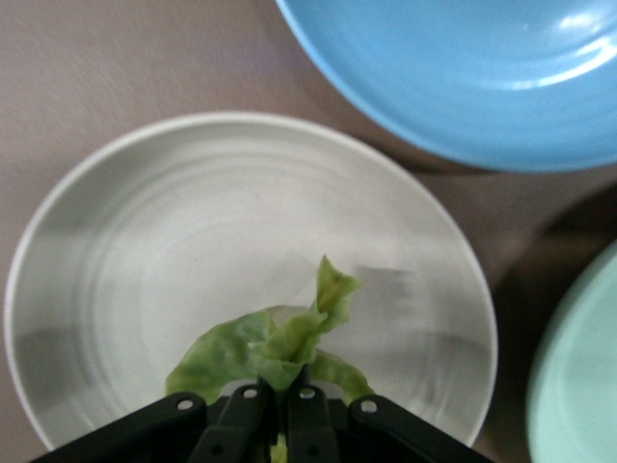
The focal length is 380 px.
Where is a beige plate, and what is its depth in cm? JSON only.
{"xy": [173, 241], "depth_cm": 15.9}
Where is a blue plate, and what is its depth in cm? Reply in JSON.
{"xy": [464, 67], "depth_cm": 13.2}
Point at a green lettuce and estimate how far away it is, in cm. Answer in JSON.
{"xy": [289, 343], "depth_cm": 13.7}
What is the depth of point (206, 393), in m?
0.155
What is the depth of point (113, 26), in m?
0.144
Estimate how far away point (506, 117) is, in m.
0.130
